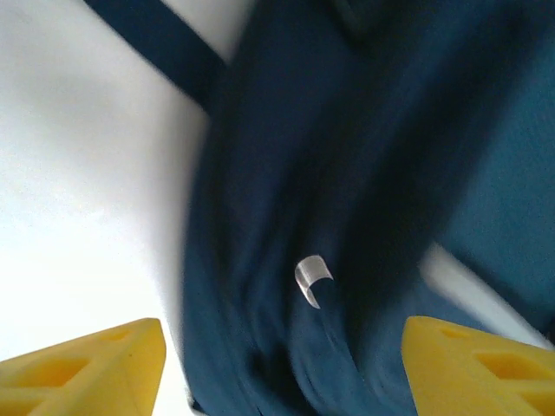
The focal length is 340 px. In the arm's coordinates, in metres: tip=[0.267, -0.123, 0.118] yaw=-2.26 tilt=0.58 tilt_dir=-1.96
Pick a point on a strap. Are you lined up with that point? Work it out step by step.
Strap: pixel (147, 23)
Where the gripper would land: (191, 241)
Error right in the image ~ -0.007 m
Error up in the image ~ 0.094 m
Image right, in the arm's axes = (cos(yaw), sin(yaw)) = (cos(-2.26), sin(-2.26)) = (-0.636, -0.772)
Image up, in the arm's axes = (-sin(yaw), cos(yaw)) = (0.772, -0.636)
Move = error right * image right + error up * image up = -0.007 * (-0.636, -0.772) + 0.094 * (0.772, -0.636) = (0.077, -0.054) m
Goal = tip + move = (0.267, -0.123) + (0.077, -0.054) = (0.344, -0.177) m
Distance to move = sqrt(0.077**2 + (-0.054)**2) = 0.094 m
Lined up (within 0.02 m)? 0.094 >= 0.02, so no
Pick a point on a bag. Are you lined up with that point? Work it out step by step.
Bag: pixel (361, 110)
Where the gripper would land: (191, 241)
Error right in the image ~ 0.055 m
Error up in the image ~ 0.059 m
Image right, in the arm's axes = (cos(yaw), sin(yaw)) = (cos(-2.26), sin(-2.26)) = (-0.636, -0.772)
Image up, in the arm's axes = (-sin(yaw), cos(yaw)) = (0.772, -0.636)
Move = error right * image right + error up * image up = 0.055 * (-0.636, -0.772) + 0.059 * (0.772, -0.636) = (0.011, -0.080) m
Goal = tip + move = (0.267, -0.123) + (0.011, -0.080) = (0.278, -0.203) m
Distance to move = sqrt(0.011**2 + (-0.080)**2) = 0.081 m
Lined up (within 0.02 m)? 0.081 >= 0.02, so no
